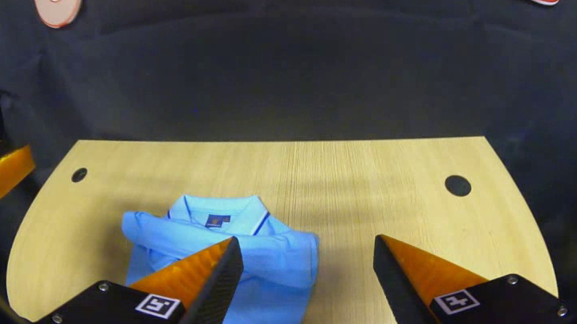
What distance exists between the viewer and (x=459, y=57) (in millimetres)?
321

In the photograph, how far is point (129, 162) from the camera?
52.8 cm

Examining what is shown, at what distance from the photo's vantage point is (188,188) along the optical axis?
459 millimetres

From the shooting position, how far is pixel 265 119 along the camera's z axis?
49.2 centimetres

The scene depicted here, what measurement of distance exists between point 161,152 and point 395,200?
49.7cm

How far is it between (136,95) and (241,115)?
22.9cm

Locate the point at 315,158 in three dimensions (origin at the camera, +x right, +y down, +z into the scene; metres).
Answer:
(0.052, -0.007, 0.494)

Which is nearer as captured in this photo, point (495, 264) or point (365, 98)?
point (495, 264)

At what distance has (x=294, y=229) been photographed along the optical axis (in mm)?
374

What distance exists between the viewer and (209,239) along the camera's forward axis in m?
0.360

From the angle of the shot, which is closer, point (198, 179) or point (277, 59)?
point (277, 59)

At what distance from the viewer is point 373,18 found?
28.9cm

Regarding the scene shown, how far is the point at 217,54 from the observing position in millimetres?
365

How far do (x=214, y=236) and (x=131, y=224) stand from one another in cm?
15.6

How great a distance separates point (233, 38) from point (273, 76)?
9.8 centimetres

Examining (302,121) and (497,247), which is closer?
(497,247)

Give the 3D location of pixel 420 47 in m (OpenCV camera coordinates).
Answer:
(0.201, -0.193, 0.320)
